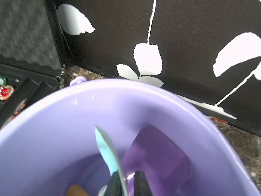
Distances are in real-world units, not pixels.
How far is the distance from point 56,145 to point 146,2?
0.827ft

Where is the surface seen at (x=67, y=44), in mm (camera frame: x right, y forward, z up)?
(-182, 390, 146)

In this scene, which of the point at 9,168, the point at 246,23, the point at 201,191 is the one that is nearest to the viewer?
the point at 9,168

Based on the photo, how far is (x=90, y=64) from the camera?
0.418m

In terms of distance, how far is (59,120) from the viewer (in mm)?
137

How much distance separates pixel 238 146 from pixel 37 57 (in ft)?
1.604

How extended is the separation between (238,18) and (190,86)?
157 mm

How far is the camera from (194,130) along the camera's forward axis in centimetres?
12.9

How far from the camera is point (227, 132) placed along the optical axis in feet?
1.020

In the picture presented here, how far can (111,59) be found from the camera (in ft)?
1.232

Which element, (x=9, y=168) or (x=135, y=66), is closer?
(x=9, y=168)

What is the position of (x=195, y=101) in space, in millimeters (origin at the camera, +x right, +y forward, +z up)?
(171, 367, -9)

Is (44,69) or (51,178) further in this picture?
(44,69)

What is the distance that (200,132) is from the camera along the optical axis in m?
0.124

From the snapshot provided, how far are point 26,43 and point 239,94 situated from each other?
484 mm

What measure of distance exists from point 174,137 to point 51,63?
1.030 ft

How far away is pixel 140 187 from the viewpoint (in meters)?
0.076

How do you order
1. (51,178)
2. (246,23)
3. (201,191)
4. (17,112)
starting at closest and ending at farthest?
1. (201,191)
2. (51,178)
3. (246,23)
4. (17,112)

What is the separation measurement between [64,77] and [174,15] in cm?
28.7

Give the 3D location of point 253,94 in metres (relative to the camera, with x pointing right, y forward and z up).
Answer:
(0.254, 0.289, 0.007)

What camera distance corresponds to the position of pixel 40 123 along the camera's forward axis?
0.124 m

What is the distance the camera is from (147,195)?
0.070 meters

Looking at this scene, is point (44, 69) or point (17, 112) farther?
point (44, 69)
